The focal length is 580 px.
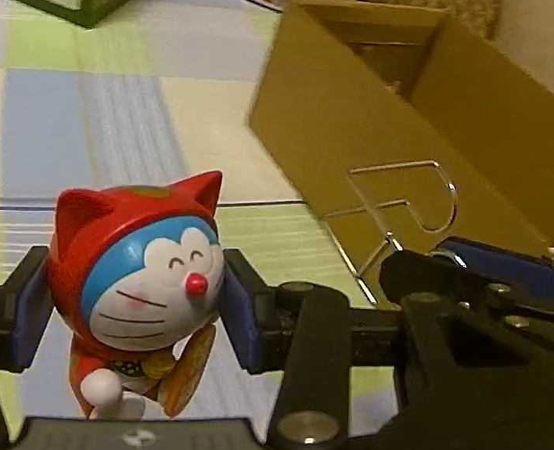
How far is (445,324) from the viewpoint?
99 mm

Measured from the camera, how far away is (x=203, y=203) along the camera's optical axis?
15.0 cm

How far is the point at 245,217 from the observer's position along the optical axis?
44.5cm

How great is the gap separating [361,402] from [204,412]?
0.330 ft

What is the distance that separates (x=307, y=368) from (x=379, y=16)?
1.601 feet

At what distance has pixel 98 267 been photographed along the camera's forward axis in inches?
4.95

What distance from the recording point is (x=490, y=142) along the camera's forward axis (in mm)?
561

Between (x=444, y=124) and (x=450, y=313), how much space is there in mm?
538

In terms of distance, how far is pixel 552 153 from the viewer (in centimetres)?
50.3

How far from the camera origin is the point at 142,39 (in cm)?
58.4

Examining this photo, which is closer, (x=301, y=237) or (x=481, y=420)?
(x=481, y=420)

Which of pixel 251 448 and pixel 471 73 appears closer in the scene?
pixel 251 448

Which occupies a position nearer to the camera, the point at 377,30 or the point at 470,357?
the point at 470,357

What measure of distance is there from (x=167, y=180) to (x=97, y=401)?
31.9 centimetres

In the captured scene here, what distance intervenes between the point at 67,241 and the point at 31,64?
0.419 m

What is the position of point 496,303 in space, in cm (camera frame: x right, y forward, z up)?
(6.5, 16.3, -2.5)

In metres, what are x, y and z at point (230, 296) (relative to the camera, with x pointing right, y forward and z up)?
(-0.010, 0.131, -0.016)

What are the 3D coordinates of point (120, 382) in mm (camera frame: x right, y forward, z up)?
(-38, 141, -41)

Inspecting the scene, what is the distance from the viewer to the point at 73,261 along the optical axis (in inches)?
5.12

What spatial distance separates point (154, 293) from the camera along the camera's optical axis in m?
0.126

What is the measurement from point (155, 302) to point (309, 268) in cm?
30.6

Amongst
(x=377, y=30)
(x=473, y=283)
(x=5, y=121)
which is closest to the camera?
(x=473, y=283)

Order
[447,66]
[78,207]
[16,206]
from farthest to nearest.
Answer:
[447,66] → [16,206] → [78,207]
